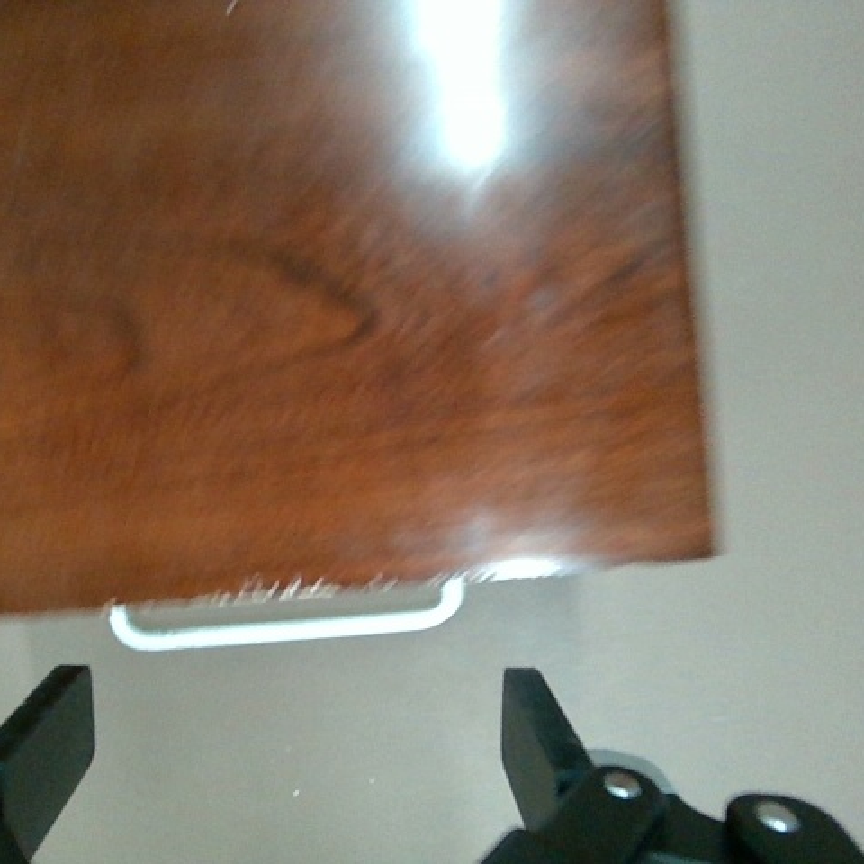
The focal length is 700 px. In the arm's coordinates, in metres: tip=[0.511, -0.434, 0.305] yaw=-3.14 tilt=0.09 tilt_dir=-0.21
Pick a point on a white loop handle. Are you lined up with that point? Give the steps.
White loop handle: pixel (429, 620)
Going straight down, the gripper lands at: (337, 586)
Offset right in the picture ≈ 0.040 m
Offset up in the picture ≈ -0.082 m
Picture right, in the arm's axes = (cos(yaw), sin(yaw)) = (cos(-3.14), sin(-3.14)) = (-1.000, -0.002)
Picture up, in the arm's axes = (-sin(yaw), cos(yaw)) = (0.002, -1.000)
Move = offset right · picture right + offset up · picture up = 0.040 · (-1.000, -0.002) + (-0.082) · (0.002, -1.000) = (-0.040, 0.082) m
New position = tip + move = (0.511, -0.434) + (-0.040, 0.082) = (0.471, -0.352) m
Length of the move = √((-0.040)² + 0.082²) = 0.091 m
Lined up (within 0.02 m)? 0.091 ≥ 0.02, so no
